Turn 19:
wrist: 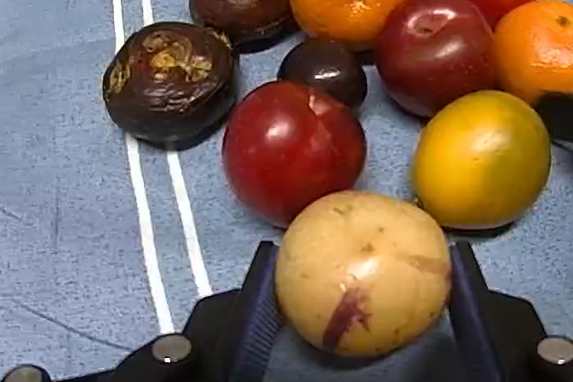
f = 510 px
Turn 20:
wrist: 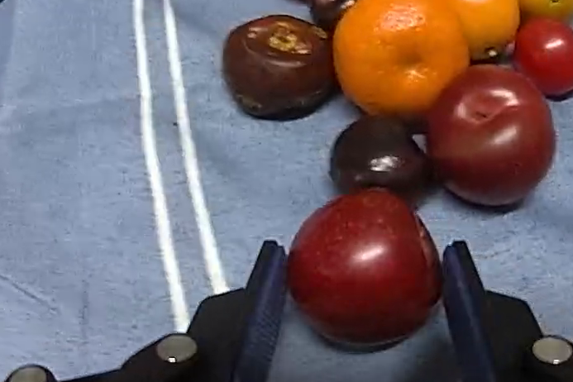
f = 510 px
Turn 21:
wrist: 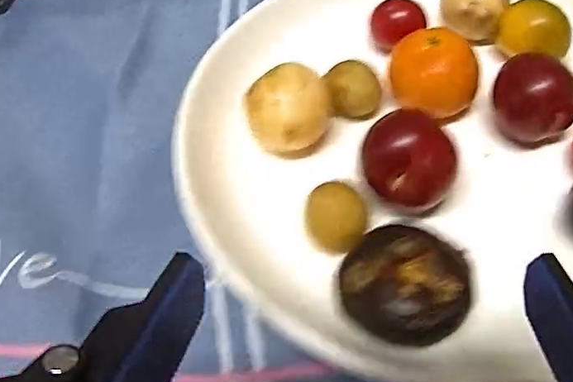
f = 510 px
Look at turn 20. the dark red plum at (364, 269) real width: 36 mm
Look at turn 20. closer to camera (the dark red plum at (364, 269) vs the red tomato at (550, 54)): The dark red plum
